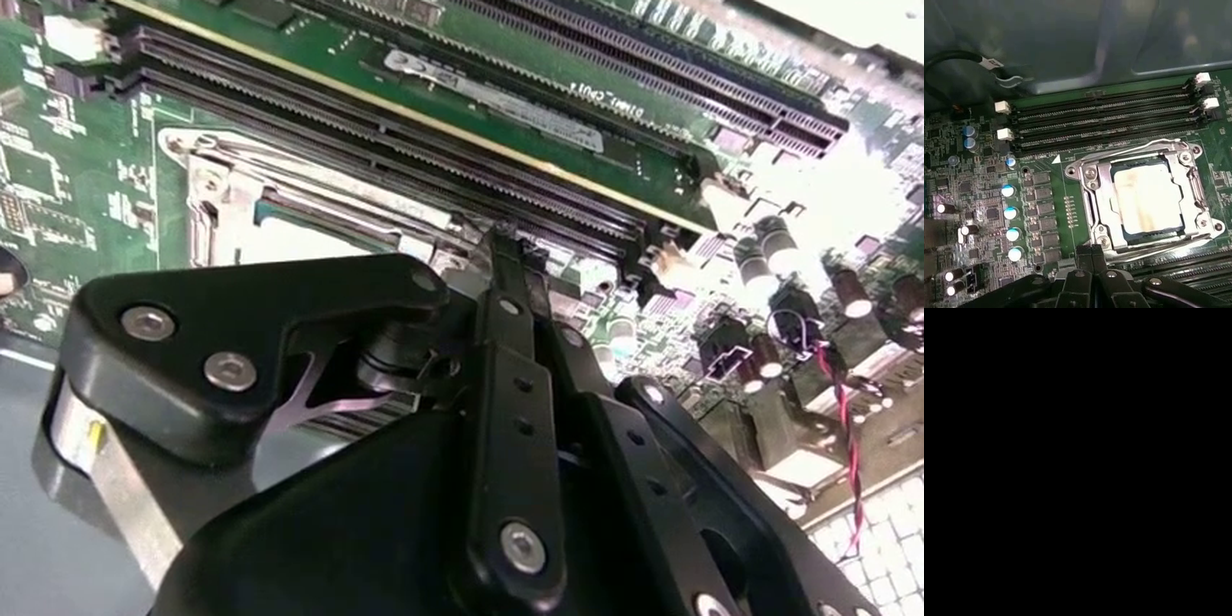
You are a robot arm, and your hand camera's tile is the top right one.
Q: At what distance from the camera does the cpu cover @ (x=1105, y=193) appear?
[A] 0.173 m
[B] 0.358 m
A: A
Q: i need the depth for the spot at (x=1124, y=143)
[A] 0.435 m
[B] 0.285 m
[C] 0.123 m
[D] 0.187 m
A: D
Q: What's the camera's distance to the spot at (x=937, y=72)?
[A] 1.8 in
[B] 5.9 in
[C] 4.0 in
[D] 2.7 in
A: B
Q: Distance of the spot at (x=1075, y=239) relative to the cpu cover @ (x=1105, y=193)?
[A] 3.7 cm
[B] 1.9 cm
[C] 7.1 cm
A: A
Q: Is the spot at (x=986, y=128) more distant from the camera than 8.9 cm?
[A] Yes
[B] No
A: A
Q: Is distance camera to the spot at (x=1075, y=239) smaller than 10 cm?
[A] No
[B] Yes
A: A
